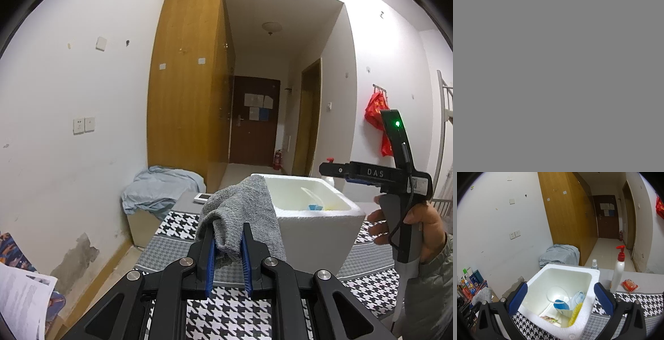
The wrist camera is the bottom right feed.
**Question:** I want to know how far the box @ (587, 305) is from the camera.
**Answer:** 11.5cm

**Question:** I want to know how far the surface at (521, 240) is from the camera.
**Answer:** 105.1cm

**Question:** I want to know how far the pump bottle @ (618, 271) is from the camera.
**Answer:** 21.8cm

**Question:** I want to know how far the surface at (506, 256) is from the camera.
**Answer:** 88.3cm

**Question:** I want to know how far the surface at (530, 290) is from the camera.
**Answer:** 19.2cm

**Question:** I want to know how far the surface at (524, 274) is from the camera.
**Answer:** 117.1cm

